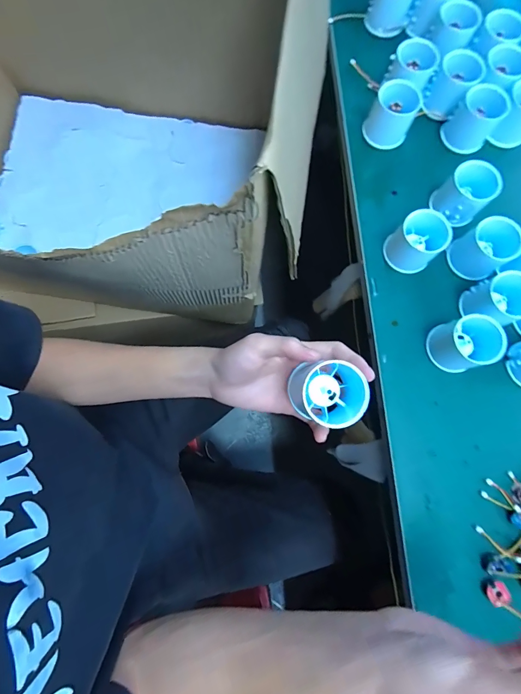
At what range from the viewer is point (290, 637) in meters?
0.275

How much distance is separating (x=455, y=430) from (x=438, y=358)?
8.2 cm

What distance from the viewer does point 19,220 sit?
2.030 ft

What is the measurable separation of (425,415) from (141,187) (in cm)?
66.7

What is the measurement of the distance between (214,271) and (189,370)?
0.464ft

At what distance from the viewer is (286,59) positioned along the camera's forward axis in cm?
34.6

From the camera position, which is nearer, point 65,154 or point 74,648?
point 74,648

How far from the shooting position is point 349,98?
0.461m

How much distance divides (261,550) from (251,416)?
0.574 m

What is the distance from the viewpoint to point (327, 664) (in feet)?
0.810

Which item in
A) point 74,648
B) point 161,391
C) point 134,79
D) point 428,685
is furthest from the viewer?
point 134,79

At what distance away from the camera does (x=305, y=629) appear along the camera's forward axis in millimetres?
276

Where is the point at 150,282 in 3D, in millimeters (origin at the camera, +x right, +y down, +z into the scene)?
(-148, -87, 436)

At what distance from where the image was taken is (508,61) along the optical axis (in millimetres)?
424

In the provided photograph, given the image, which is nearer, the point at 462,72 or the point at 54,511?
the point at 54,511

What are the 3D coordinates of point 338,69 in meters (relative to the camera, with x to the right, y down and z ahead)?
(0.106, -0.383, 0.457)

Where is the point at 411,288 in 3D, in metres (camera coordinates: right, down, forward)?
(0.179, -0.071, 0.411)

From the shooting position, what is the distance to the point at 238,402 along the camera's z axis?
0.333 metres

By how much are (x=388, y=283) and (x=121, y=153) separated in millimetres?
590

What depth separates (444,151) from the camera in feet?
1.493

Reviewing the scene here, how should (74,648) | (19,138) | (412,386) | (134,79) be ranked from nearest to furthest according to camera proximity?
(74,648) → (412,386) → (19,138) → (134,79)

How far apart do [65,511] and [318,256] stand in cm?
48.8

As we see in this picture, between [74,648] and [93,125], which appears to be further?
[93,125]
